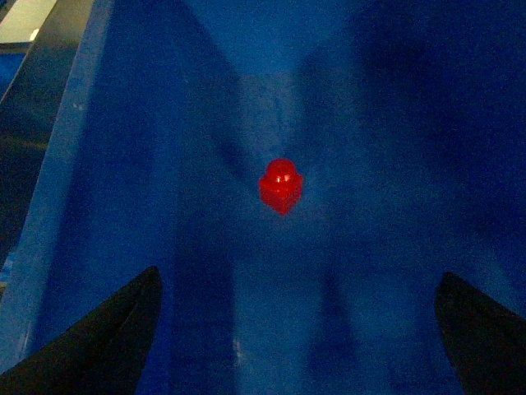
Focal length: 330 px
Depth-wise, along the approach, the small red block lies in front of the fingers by 19.2 centimeters.
